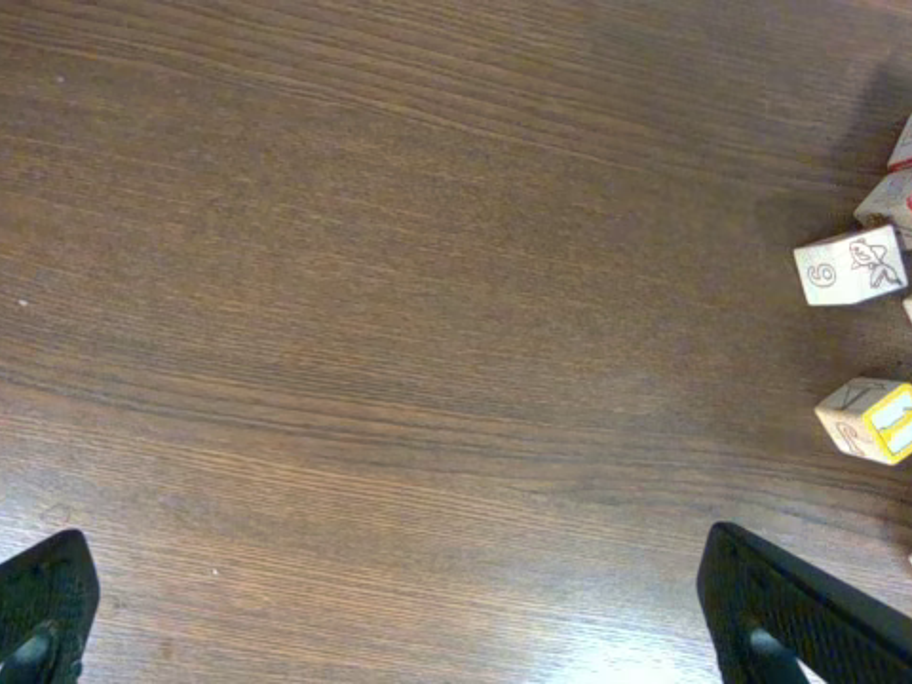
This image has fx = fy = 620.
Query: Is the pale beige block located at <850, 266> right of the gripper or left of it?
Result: right
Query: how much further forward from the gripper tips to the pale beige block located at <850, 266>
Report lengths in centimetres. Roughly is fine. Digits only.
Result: 21
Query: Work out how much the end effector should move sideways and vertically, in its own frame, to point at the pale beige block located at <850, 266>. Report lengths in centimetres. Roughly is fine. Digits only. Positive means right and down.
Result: (21, 2)
